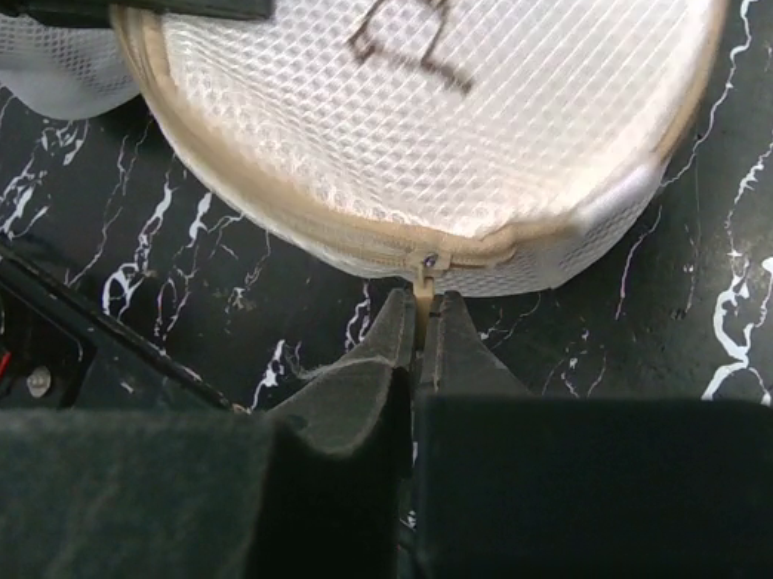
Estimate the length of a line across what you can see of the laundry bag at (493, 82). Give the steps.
Actual size: about 14.3 cm
Opposite edges: (138, 82), (704, 82)
Apparent size = 704 - 138 = 566 px
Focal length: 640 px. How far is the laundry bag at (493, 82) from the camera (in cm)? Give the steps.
Depth = focal length * actual size / apparent size = 640 * 14.3 / 566 = 16.2 cm
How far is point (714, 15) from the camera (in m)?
0.15
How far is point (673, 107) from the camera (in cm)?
15.3
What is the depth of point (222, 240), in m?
0.38
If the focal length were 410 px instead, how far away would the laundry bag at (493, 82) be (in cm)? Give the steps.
Depth = focal length * actual size / apparent size = 410 * 14.3 / 566 = 10.4 cm
